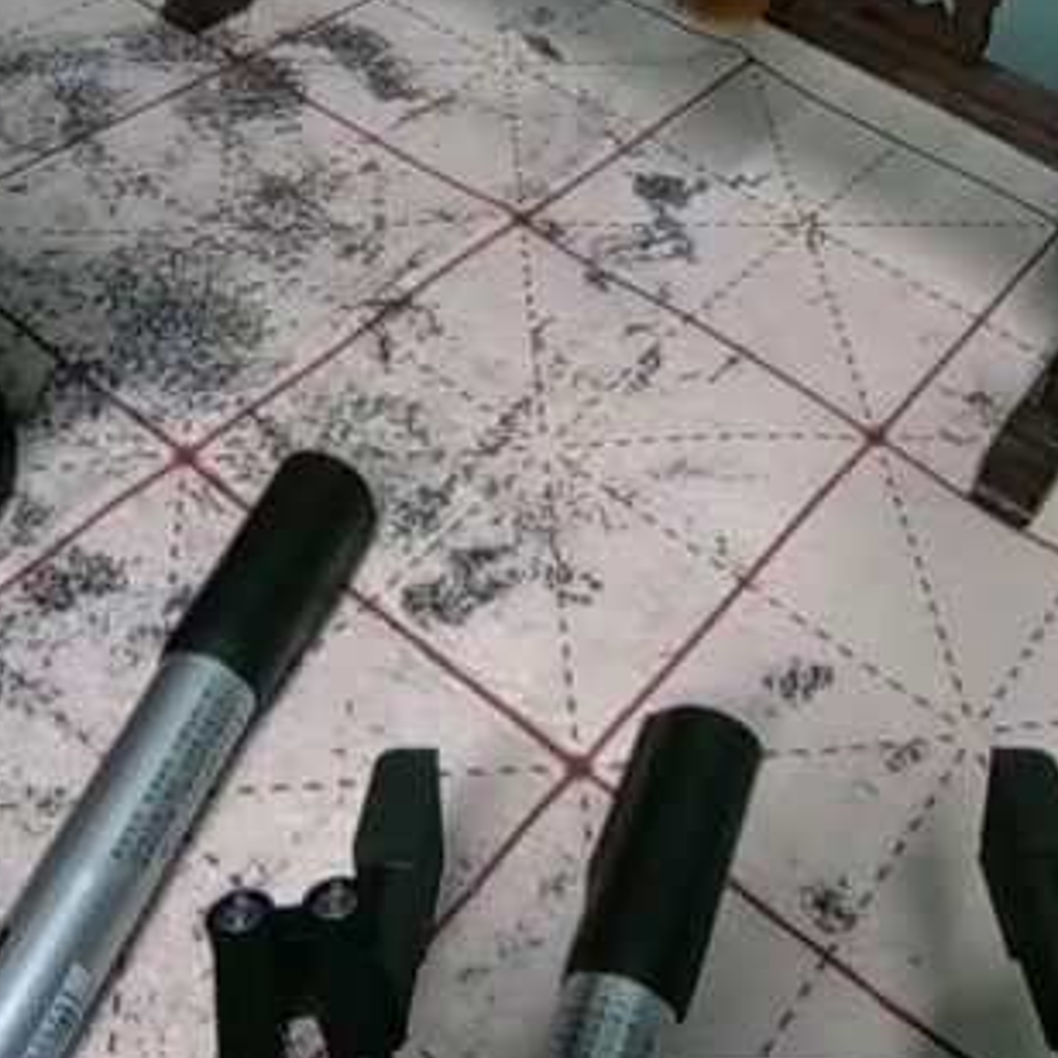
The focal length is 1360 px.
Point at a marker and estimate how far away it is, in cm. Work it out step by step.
Location: (664, 795)
Opposite edges: (587, 883), (713, 920)
Size in pixels = √((713 - 587)² + (920 - 883)²) = 131 px
Actual size ≈ 1.9 cm
Distance = focal length × actual size / size in pixels = 1360 × 1.9 / 131 = 19.7 cm
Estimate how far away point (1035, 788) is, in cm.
15.3
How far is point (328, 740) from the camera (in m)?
0.221
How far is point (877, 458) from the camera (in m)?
0.278
